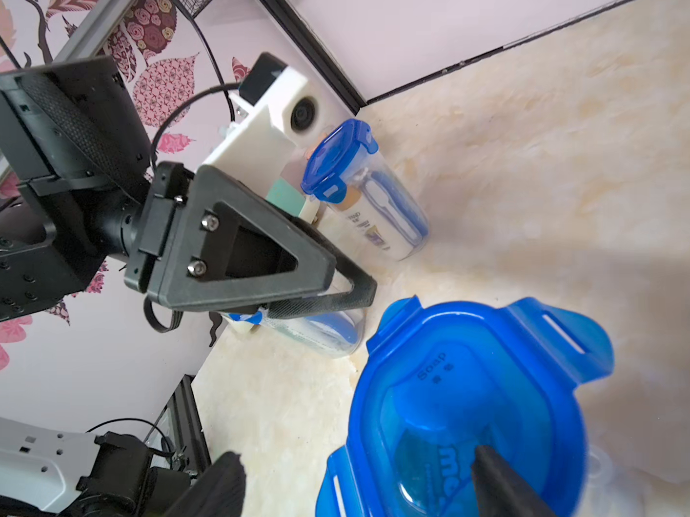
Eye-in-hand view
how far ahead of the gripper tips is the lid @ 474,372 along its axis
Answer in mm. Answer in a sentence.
The fingertips would draw even with the lid @ 474,372 after a forward move of 36 millimetres.
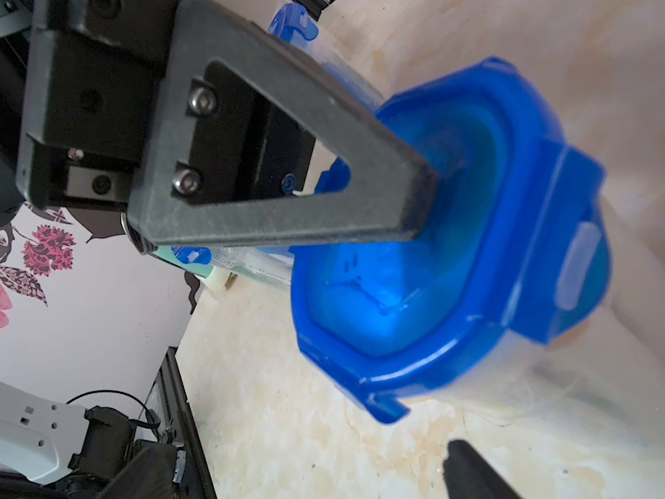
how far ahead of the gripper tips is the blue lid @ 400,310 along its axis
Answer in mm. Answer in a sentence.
The fingertips would draw even with the blue lid @ 400,310 after a forward move of 13 millimetres.
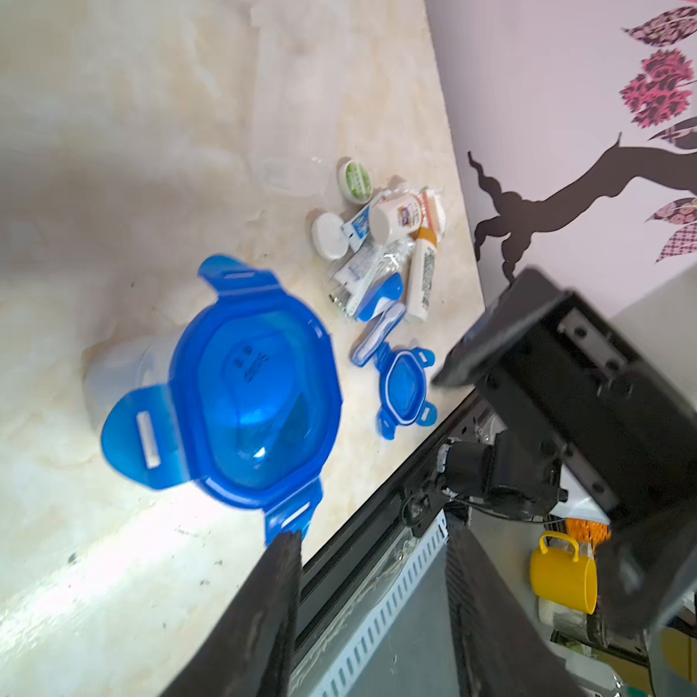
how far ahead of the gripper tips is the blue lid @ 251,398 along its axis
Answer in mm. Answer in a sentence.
The fingertips would draw even with the blue lid @ 251,398 after a forward move of 72 millimetres.
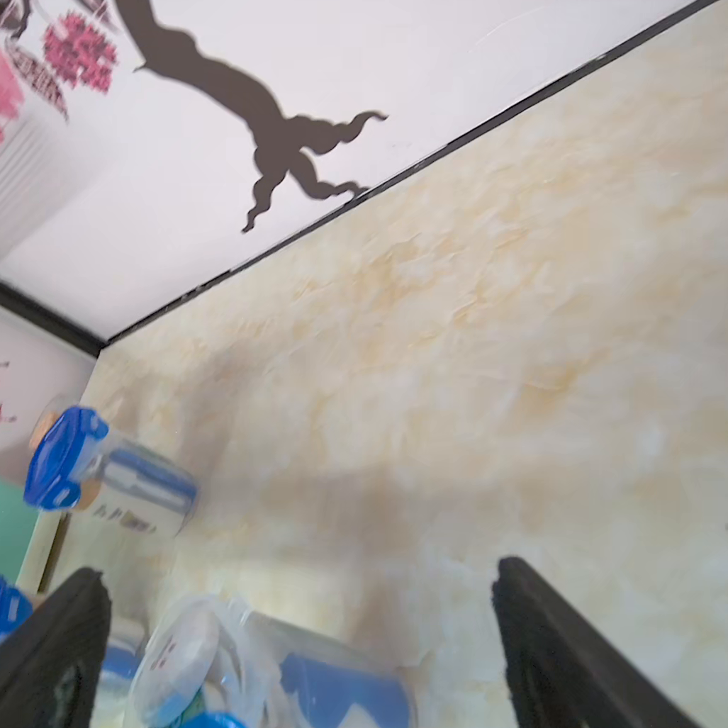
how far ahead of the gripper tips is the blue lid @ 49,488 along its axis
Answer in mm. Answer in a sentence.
The fingertips would draw even with the blue lid @ 49,488 after a forward move of 238 millimetres.
